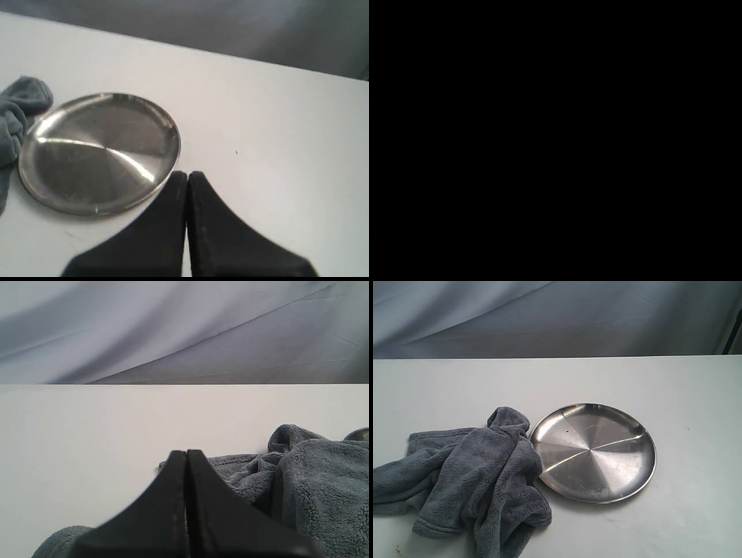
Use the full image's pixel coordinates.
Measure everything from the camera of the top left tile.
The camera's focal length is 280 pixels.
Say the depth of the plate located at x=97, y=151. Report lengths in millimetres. 490 mm
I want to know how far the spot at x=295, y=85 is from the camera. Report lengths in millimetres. 641 mm
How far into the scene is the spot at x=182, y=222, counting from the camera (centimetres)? 7.9 cm
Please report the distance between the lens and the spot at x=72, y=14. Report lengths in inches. 46.3 in
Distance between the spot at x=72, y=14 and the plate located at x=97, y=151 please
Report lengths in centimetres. 90.5 cm
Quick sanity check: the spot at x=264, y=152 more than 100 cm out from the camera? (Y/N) N
